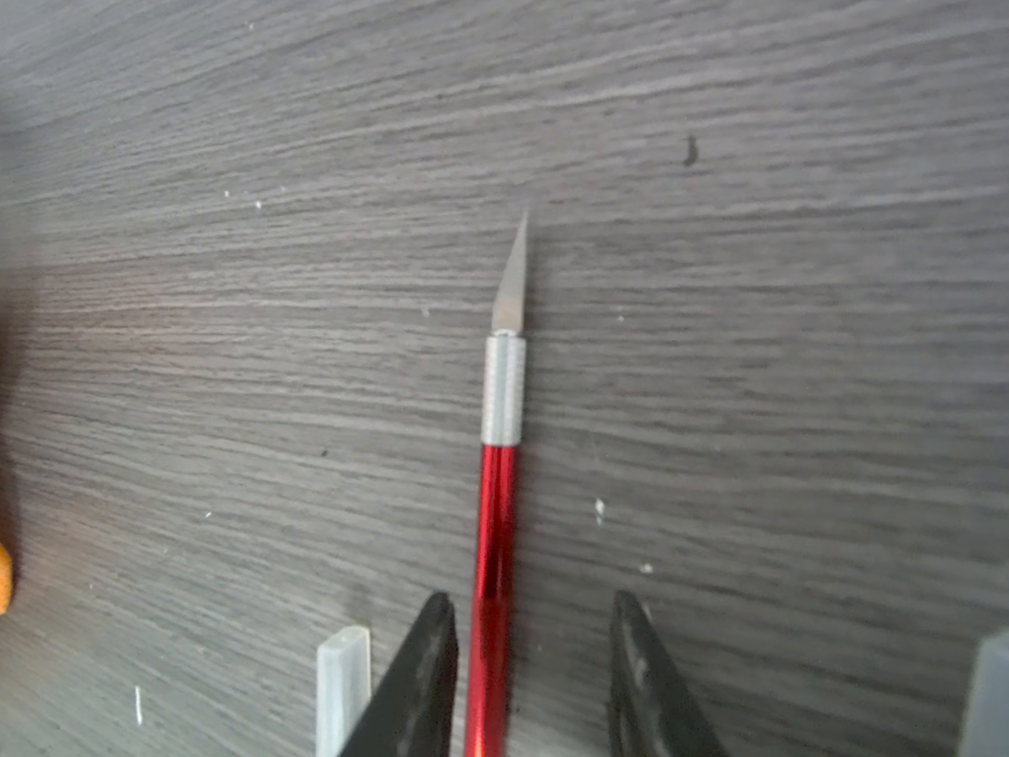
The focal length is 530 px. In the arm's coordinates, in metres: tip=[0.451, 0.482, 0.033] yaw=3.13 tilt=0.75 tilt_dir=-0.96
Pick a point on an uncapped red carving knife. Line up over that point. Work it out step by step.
Uncapped red carving knife: at (498, 510)
Spot straight below the gripper: (561, 603)
Error right in the picture ≈ -0.010 m
Error up in the picture ≈ 0.016 m
Picture right, in the arm's axes = (cos(yaw), sin(yaw)) = (cos(3.13), sin(3.13)) = (-1.000, 0.012)
Picture up, in the arm's axes = (-sin(yaw), cos(yaw)) = (-0.012, -1.000)
Move = error right · picture right + error up · picture up = -0.010 · (-1.000, 0.012) + 0.016 · (-0.012, -1.000) = (0.010, -0.016) m
New position = tip + move = (0.451, 0.482) + (0.010, -0.016) = (0.461, 0.466) m
Distance to move = √(0.010² + (-0.016)²) = 0.019 m
Lined up already (within 0.02 m)? 0.019 < 0.02, so yes
